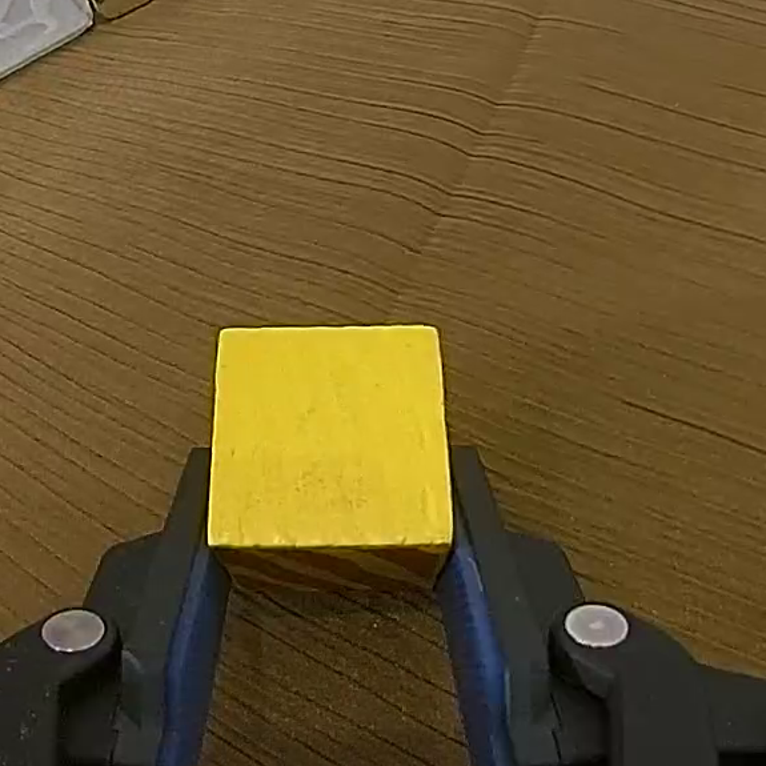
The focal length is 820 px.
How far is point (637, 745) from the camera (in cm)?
6.2
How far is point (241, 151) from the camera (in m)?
0.186
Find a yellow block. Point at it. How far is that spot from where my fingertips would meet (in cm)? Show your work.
Where the fingertips would meet: at (347, 491), depth ≈ 12.9 cm
Yellow block: at (327, 421), depth ≈ 10.1 cm
Forward = object depth − fingertip depth = 10.1 − 12.9 = -2.8 cm
Right of the fingertips ≈ -0.3 cm
Down from the fingertips ≈ -1.7 cm
Total distance = √(forward² + right² + down²) = √((-2.8)² + (-0.3)² + (-1.7)²) = 3.3 cm
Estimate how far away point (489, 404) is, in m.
0.134
